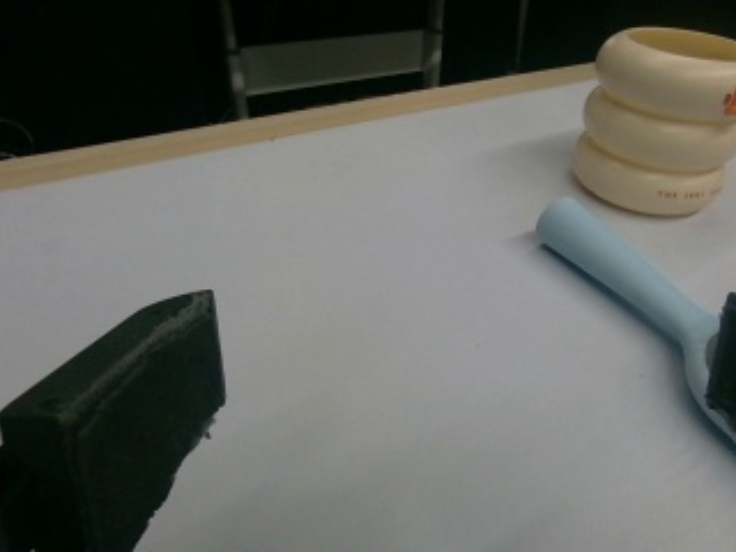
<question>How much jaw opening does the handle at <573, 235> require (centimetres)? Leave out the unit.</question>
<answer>2.3</answer>
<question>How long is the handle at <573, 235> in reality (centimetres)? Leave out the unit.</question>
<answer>10.3</answer>
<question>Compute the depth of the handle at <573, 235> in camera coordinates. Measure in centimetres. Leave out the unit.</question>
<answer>27.5</answer>
